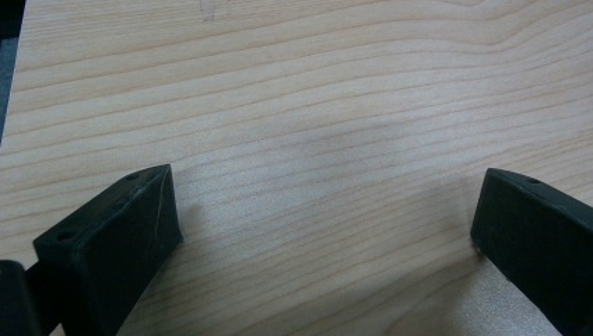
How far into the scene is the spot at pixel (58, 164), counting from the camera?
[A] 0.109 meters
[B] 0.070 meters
A
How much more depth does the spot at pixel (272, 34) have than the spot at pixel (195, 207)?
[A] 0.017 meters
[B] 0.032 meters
B
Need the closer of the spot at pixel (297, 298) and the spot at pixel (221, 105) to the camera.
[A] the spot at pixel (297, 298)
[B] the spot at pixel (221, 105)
A
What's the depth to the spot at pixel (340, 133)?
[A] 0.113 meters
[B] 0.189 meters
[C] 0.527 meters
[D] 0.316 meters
A
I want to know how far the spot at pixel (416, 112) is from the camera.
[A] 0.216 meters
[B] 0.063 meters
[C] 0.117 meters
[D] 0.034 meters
C
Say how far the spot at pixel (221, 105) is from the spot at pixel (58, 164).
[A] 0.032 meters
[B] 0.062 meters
B
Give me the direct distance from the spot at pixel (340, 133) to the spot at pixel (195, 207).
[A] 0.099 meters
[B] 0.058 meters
B
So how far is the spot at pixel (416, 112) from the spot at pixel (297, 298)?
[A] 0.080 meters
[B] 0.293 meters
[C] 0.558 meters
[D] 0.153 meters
A
